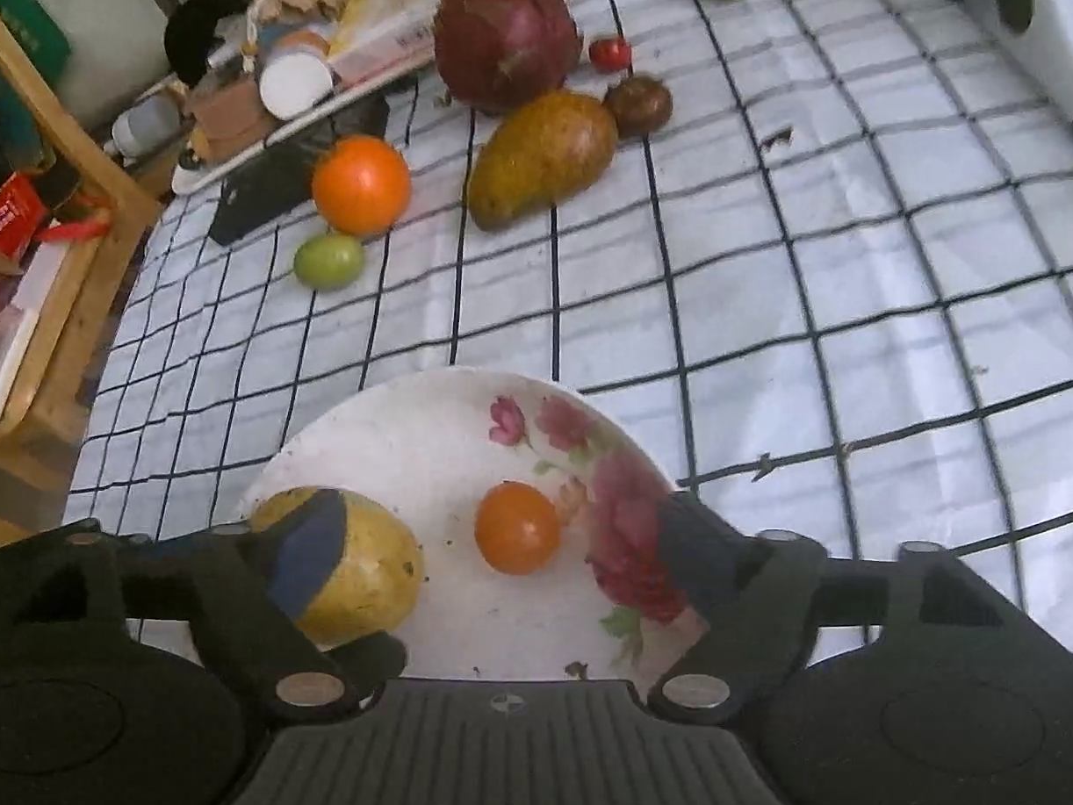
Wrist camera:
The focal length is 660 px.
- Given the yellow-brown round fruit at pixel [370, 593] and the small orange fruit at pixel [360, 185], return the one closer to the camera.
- the yellow-brown round fruit
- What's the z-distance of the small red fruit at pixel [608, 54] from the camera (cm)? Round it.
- approx. 31 cm
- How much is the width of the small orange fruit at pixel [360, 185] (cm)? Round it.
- approx. 5 cm
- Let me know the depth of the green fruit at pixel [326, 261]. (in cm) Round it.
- approx. 32 cm
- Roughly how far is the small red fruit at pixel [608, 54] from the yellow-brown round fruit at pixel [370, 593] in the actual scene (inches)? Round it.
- approx. 11 in
